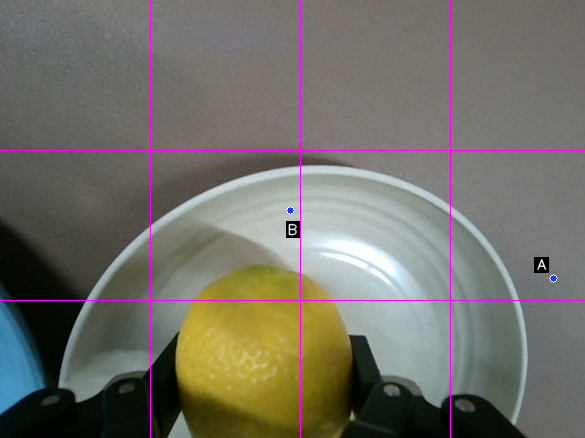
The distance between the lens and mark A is 0.184 m.
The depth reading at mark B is 0.148 m.
